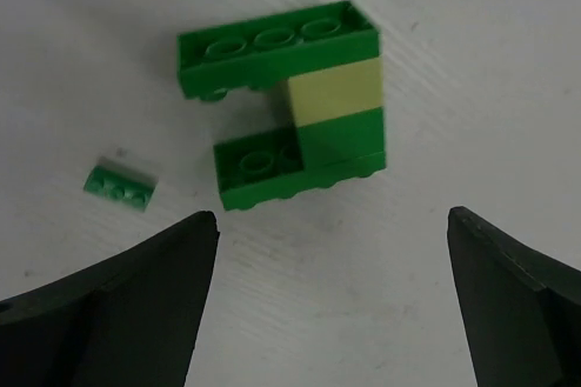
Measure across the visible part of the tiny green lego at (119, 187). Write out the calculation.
True size ≈ 2.3 cm
Edges: (88, 176), (149, 198)
Apparent size = √((149 − 88)² + (198 − 176)²) = 65 px
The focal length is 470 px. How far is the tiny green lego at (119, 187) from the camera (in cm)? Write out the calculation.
Distance from the camera = focal length × true size ÷ apparent size = 470 × 2.3 ÷ 65 = 16.6 cm
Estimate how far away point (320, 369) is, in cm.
23.6
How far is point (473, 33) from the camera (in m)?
0.207
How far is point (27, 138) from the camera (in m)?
0.173
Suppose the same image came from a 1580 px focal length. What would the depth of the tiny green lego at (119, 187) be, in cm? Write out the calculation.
Distance from the camera = focal length × true size ÷ apparent size = 1580 × 2.3 ÷ 65 = 55.9 cm
